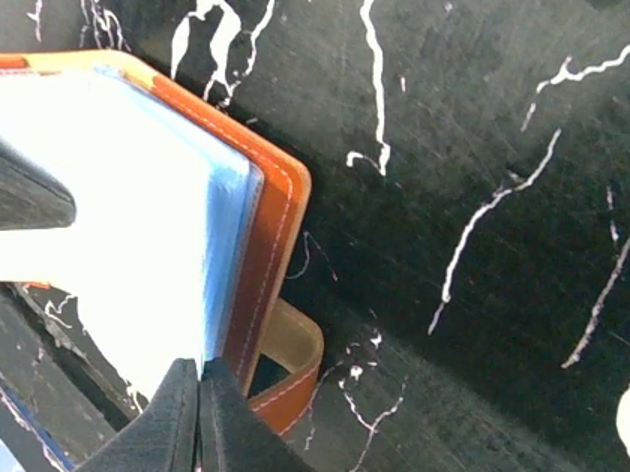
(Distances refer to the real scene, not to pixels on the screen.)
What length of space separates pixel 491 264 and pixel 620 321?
26 mm

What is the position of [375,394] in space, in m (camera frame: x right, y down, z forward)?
(0.016, 0.042, 0.174)

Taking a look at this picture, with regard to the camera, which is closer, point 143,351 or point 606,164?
point 606,164

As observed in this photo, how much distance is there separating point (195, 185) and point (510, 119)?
77mm

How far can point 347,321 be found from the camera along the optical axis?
0.172 meters

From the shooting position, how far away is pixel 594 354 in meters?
0.136

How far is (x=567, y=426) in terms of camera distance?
0.144 metres

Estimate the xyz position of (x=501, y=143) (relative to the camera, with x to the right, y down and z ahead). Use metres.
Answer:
(0.035, -0.017, 0.133)

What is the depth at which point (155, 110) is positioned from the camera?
17.5 cm

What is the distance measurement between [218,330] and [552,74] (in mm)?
99

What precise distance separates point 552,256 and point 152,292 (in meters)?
0.115

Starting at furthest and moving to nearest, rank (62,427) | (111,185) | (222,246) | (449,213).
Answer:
1. (62,427)
2. (111,185)
3. (222,246)
4. (449,213)

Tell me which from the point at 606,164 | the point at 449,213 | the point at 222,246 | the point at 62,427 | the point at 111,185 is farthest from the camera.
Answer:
the point at 62,427

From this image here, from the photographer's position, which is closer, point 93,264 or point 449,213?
point 449,213

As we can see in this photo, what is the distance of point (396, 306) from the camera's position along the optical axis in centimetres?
16.0

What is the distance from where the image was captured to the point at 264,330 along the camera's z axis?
177 mm

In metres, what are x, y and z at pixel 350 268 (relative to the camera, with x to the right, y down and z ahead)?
(0.008, 0.008, 0.165)

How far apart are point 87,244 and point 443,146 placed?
12.4 cm

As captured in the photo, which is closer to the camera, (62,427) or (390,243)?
(390,243)

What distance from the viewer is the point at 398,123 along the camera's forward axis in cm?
14.5

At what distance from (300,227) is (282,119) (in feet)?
0.091

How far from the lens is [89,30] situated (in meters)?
0.195

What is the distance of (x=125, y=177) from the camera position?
187 mm
